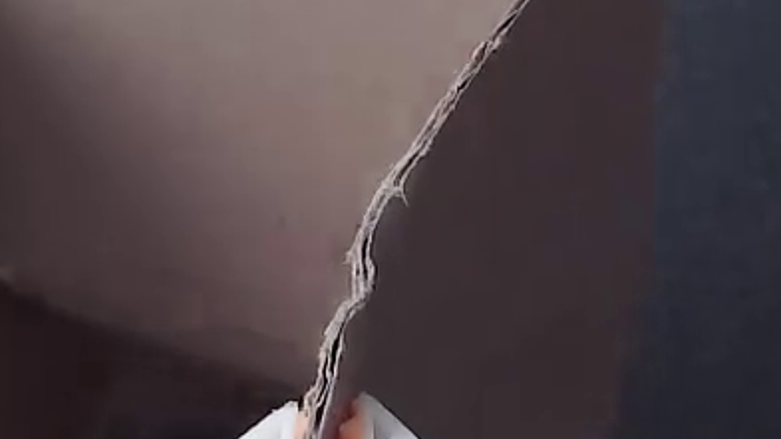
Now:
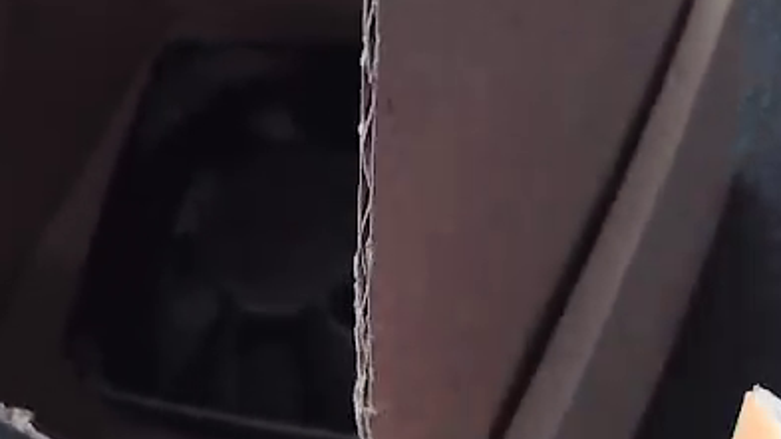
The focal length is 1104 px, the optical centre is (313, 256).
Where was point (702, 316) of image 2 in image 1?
out of view
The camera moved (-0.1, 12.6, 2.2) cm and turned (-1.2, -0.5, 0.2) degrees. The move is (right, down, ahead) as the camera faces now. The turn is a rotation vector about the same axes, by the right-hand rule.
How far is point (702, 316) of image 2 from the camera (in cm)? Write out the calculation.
In image 1: out of view, so can't triangulate
Depth ≈ 23.2 cm
